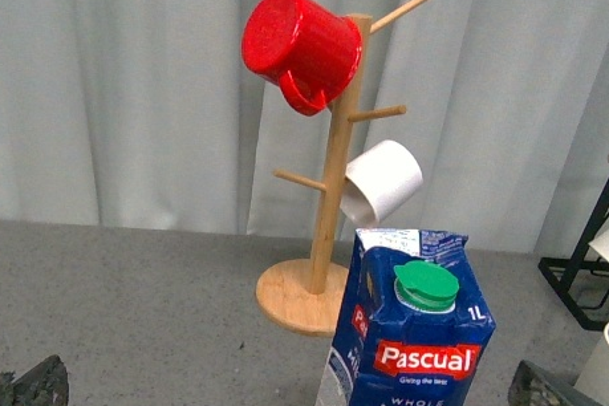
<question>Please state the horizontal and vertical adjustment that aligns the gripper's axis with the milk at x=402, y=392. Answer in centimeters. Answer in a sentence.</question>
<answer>The sideways and vertical offset from the gripper's axis to the milk at x=402, y=392 is 8.0 cm to the right and 12.7 cm down.</answer>
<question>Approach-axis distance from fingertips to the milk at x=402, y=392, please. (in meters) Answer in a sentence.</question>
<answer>Along the gripper's pointing direction, the milk at x=402, y=392 lies ahead of the fingertips by 0.136 m.</answer>
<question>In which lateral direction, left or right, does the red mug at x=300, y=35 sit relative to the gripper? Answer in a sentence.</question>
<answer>Relative to the gripper, the red mug at x=300, y=35 is on the right.</answer>
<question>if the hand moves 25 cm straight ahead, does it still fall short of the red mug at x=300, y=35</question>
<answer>yes</answer>
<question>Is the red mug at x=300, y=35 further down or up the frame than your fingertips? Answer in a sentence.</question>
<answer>The red mug at x=300, y=35 is further up in the frame.</answer>
